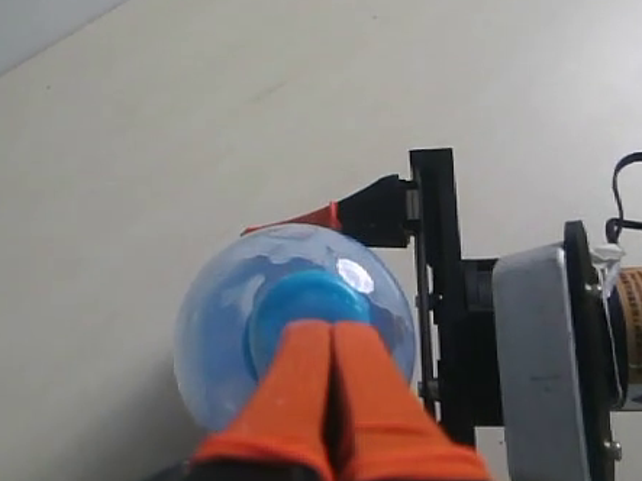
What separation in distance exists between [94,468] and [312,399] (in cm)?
33.8

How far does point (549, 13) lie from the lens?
57.9cm

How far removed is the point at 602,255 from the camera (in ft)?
0.848

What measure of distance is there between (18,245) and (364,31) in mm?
298

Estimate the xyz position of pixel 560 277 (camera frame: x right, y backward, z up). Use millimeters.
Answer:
(71, -212, -11)

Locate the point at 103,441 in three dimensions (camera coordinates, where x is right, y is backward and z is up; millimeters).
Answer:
(-117, -399, -108)

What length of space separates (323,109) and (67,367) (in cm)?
24.3

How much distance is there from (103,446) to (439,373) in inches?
8.55

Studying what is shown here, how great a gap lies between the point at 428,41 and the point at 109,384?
34.3 centimetres

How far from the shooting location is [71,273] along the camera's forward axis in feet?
1.450

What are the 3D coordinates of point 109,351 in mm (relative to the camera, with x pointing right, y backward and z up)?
(-122, -422, -64)

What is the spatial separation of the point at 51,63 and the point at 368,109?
0.764 ft

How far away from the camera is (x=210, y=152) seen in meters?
0.490

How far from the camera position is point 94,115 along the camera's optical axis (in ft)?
1.630

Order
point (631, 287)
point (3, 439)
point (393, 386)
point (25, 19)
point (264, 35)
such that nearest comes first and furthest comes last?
point (393, 386) → point (631, 287) → point (3, 439) → point (25, 19) → point (264, 35)

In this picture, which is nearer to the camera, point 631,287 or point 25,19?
point 631,287

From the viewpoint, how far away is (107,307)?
0.434m

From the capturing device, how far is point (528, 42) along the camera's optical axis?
561 mm

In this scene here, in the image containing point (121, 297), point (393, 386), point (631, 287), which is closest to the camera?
point (393, 386)

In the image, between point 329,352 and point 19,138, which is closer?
point 329,352

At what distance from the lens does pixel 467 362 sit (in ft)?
0.855

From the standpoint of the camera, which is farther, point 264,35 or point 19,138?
point 264,35

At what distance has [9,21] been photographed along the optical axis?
1.547 ft
